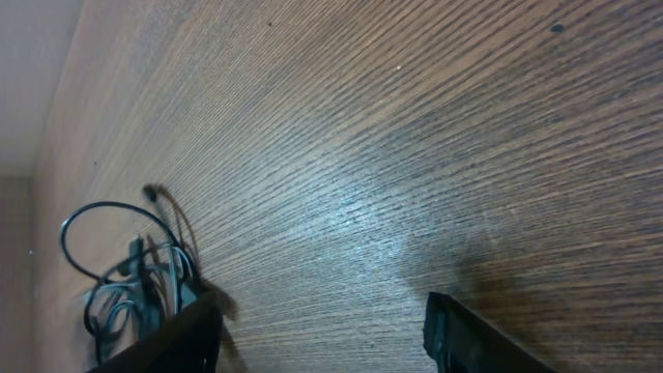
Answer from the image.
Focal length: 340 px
distant one of point (303, 138), point (200, 253): point (200, 253)
distant one of point (178, 65), point (277, 313): point (178, 65)
distant one of point (35, 111), point (321, 231): point (35, 111)
point (47, 159) → point (303, 138) length (centimeters): 68.3
direct distance point (321, 231)–point (178, 65) (centimeters): 17.9
point (47, 159) depth from viewpoint (centimeters): 61.1
point (200, 253) → point (277, 313) length (centimeters): 7.9
